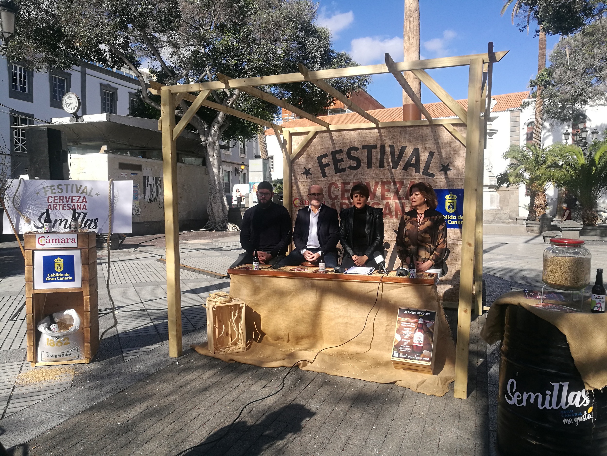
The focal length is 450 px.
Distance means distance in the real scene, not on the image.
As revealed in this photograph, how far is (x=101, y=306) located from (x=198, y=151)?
17179mm

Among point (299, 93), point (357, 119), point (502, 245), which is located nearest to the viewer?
point (502, 245)

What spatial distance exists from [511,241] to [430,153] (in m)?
14.2

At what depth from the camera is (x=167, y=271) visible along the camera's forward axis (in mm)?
4801

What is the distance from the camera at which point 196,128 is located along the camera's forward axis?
22078mm

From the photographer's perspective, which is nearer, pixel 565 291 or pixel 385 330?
pixel 565 291

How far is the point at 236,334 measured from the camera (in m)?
4.79

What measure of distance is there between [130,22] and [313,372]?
15955 mm

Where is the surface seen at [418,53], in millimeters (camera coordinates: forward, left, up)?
(8562, -2195, 3336)

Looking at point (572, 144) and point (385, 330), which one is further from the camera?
point (572, 144)

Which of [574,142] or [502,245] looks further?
[574,142]

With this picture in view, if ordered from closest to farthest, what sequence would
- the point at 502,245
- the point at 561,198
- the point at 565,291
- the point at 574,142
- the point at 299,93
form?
the point at 565,291 < the point at 502,245 < the point at 299,93 < the point at 561,198 < the point at 574,142

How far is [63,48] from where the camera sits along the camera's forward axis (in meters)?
16.9

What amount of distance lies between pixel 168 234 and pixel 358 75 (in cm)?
250

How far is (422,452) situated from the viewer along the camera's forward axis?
9.55 feet

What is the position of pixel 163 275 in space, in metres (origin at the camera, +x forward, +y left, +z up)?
(9.68, 3.02, -1.03)

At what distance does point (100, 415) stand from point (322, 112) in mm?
20153

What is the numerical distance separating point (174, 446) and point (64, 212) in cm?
307

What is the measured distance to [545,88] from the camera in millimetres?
33562

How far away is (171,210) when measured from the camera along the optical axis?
15.4 ft

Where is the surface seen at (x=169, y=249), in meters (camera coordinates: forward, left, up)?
(4.73, 1.41, -0.23)

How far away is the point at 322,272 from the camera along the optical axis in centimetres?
471

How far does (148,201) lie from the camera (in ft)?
61.9
